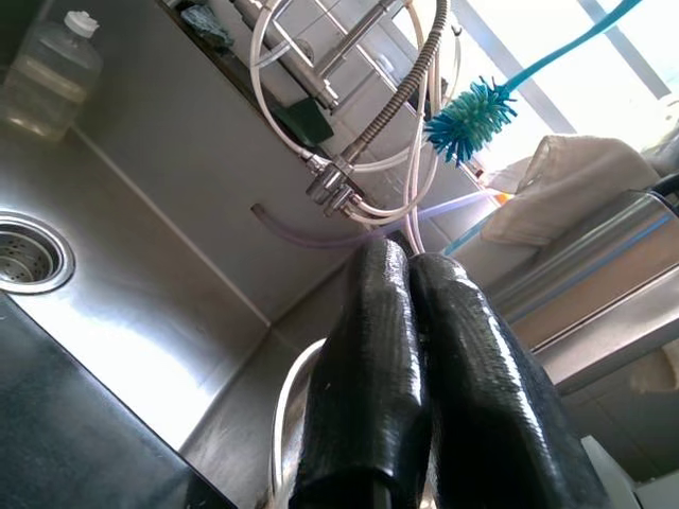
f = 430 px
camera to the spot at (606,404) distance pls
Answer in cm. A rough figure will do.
64 centimeters, roughly.
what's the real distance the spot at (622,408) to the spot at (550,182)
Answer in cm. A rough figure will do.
Around 42 centimeters.
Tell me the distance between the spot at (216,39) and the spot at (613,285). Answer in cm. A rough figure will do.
The distance is about 52 centimeters.
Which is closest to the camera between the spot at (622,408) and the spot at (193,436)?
Closer: the spot at (193,436)
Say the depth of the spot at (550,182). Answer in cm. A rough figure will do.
Close to 44 centimeters.
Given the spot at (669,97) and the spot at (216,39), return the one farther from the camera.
Looks like the spot at (216,39).
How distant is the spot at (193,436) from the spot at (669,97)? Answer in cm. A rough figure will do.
My estimate is 62 centimeters.
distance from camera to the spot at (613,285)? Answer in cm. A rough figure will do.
That's 34 centimeters.
